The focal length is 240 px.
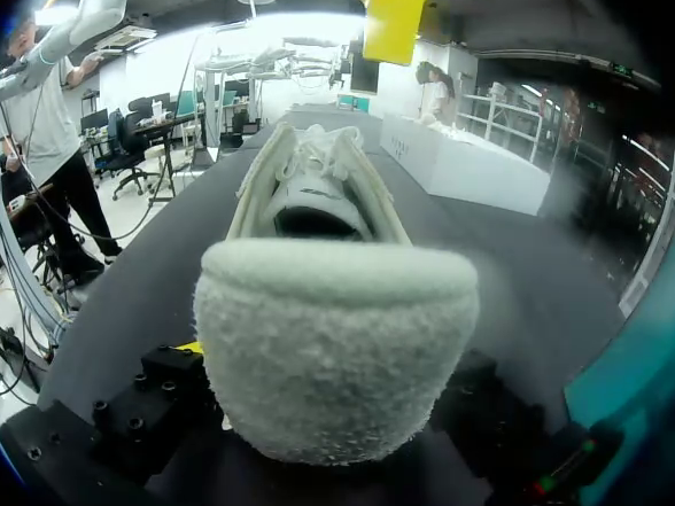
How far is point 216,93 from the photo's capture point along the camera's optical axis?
1.703 meters

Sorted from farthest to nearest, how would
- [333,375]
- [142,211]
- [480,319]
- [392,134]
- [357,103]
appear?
[357,103] → [142,211] → [392,134] → [480,319] → [333,375]

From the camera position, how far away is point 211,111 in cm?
162.2

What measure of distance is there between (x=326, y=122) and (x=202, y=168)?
1.217 m

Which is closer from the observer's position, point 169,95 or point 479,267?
point 479,267

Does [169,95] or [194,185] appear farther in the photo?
[169,95]

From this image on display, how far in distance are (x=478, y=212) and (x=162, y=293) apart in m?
0.417

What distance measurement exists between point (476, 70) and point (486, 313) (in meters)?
5.575

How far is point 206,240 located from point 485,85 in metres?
5.438

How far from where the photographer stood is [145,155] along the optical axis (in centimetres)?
187.9

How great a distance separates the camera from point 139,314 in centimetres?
13.0

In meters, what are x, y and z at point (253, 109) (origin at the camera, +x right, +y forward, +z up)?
(-1.215, 2.958, 2.114)

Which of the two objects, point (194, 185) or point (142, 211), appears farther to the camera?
point (142, 211)

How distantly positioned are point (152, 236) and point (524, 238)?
1.634 ft

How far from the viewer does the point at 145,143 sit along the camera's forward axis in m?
1.854

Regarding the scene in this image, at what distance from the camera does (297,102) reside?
11.414 ft

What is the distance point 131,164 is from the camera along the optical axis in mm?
1866

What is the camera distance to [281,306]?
1.61 inches

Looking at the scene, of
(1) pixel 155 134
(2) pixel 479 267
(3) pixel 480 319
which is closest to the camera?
(3) pixel 480 319

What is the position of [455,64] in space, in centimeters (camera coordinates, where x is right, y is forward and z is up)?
(238.2, 324.5, 363.5)

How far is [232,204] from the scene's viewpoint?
272 mm

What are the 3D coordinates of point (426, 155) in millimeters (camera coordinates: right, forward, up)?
(152, 366, 163)

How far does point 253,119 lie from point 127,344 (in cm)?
386.4
